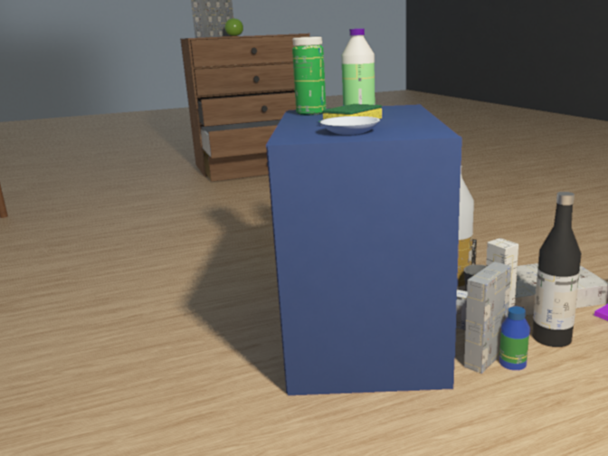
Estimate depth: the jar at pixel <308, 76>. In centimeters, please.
111.2

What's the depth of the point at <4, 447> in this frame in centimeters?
92.2

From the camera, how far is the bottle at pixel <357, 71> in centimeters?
111.2

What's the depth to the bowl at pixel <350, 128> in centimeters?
88.1

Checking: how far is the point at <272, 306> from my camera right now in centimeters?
132.6

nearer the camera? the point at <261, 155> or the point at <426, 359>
point at <426, 359>

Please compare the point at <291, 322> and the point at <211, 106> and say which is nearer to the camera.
point at <291, 322>

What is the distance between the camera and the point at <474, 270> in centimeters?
124.6

